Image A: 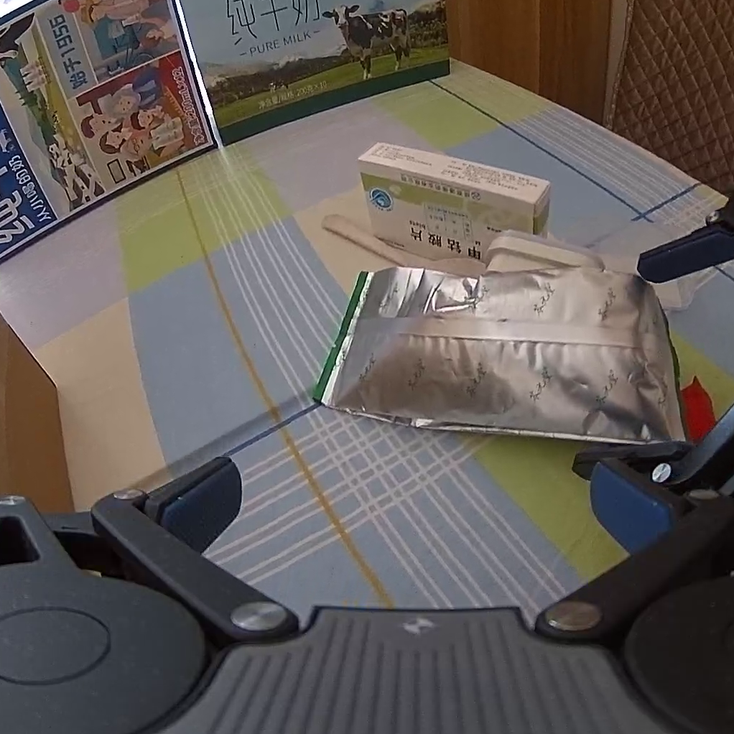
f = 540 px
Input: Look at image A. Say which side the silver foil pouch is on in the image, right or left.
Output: right
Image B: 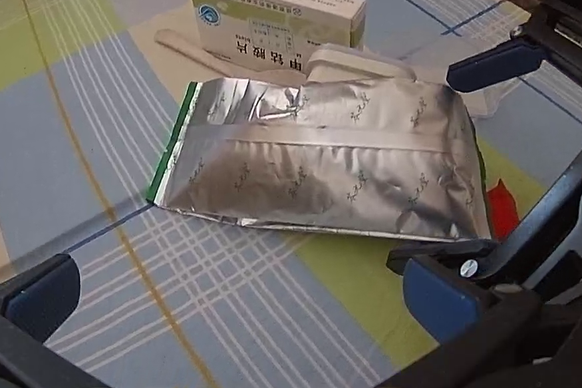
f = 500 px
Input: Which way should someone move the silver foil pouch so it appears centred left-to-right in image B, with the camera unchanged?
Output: left
